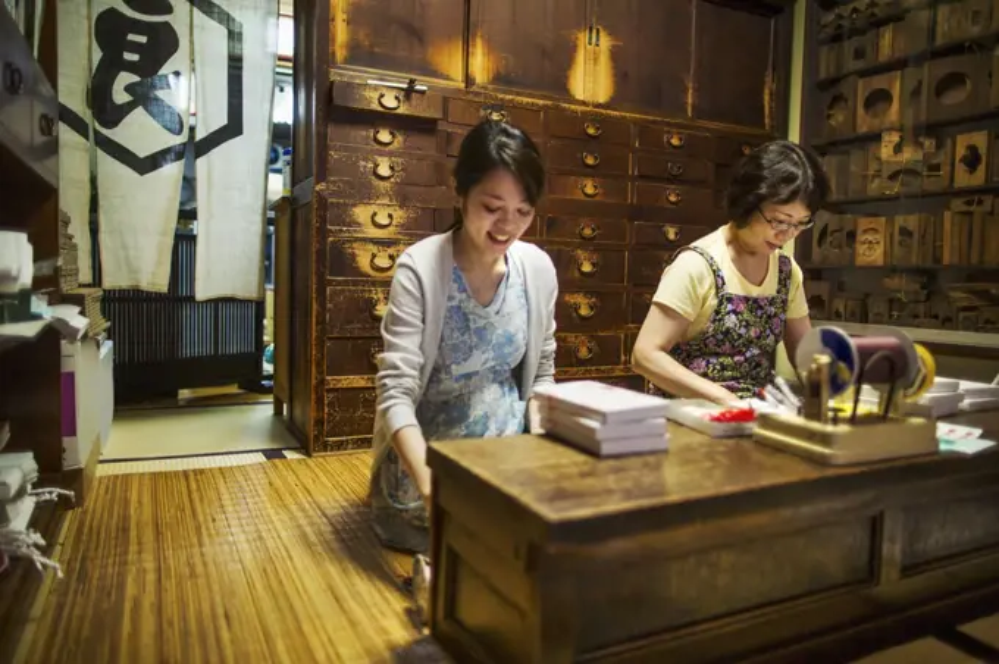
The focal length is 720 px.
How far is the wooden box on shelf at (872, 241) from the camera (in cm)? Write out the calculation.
Edge pixels: (871, 216), (870, 266)
Physical size ≈ 23.4 cm
Size in the image = √((871 − 870)² + (266 − 216)²) = 50 px
Depth = focal length × physical size / size in the image = 720 × 23.4 / 50 = 337.0 cm
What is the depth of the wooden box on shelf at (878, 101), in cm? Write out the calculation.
Edge pixels: (878, 74), (878, 132)
Physical size ≈ 26.8 cm
Size in the image = 132 − 74 = 58 px
Depth = focal length × physical size / size in the image = 720 × 26.8 / 58 = 332.7 cm
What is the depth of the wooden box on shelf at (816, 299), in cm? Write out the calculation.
Edge pixels: (817, 280), (821, 319)
Physical size ≈ 20.0 cm
Size in the image = √((821 − 817)² + (319 − 280)²) = 39 px
Depth = focal length × physical size / size in the image = 720 × 20.0 / 39 = 369.2 cm
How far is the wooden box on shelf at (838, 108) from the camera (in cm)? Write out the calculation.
Edge pixels: (843, 79), (840, 138)
Physical size ≈ 29.6 cm
Size in the image = √((843 − 840)² + (138 − 79)²) = 59 px
Depth = focal length × physical size / size in the image = 720 × 29.6 / 59 = 361.2 cm
